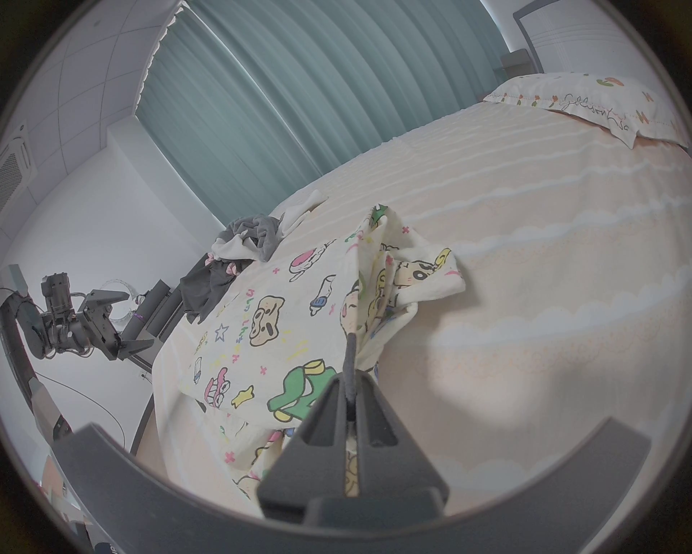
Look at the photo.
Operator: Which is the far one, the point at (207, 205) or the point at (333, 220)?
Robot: the point at (207, 205)
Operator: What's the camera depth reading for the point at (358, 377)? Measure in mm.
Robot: 80 mm
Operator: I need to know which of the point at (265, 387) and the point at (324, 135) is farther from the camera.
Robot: the point at (324, 135)
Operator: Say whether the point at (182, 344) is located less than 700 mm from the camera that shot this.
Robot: yes
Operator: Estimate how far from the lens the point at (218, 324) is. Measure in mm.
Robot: 196 mm
